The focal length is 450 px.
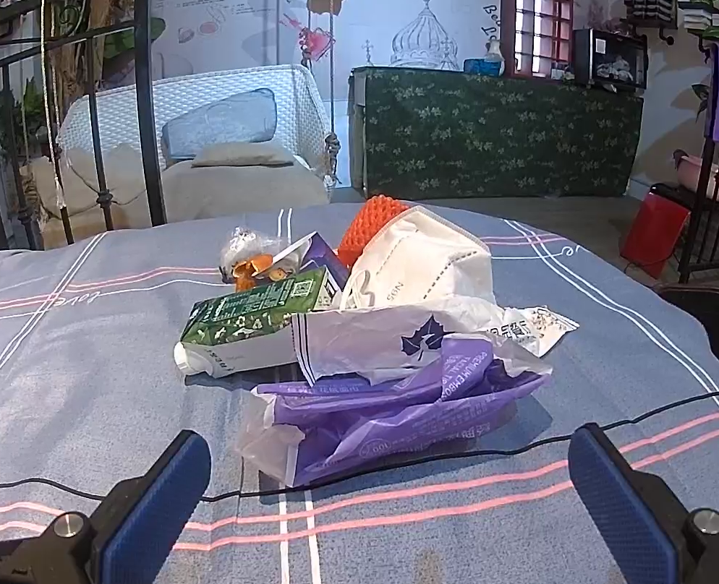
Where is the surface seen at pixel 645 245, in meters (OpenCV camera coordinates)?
(1.230, -0.213, 1.630)

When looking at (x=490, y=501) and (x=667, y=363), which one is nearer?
(x=490, y=501)

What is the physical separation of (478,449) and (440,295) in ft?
0.333

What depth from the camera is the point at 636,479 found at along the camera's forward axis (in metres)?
0.073

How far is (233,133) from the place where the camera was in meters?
1.828

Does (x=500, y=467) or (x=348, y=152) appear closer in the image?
(x=500, y=467)

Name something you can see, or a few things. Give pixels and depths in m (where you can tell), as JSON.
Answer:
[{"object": "blue striped bedsheet", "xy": [27, 369], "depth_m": 0.319}, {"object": "purple leaf", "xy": [430, 334], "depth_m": 0.262}, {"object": "purple plastic wrapper", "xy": [389, 413], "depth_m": 0.193}, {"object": "black metal bed rail", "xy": [98, 144]}, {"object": "green carton", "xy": [252, 319], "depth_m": 0.271}]

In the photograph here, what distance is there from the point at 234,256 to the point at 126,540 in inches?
16.00

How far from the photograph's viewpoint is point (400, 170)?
2427 millimetres

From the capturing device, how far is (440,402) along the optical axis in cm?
19.5

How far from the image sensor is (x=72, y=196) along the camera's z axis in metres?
1.443

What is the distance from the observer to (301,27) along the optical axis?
235.7 centimetres

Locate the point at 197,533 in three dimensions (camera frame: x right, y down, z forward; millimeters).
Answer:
(-80, 114, 180)

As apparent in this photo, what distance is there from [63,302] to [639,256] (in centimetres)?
200.4

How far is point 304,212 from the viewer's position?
2.212 ft

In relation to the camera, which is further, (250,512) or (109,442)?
(109,442)

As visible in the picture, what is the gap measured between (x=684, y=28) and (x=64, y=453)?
11.024 feet

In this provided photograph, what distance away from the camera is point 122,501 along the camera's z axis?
73mm
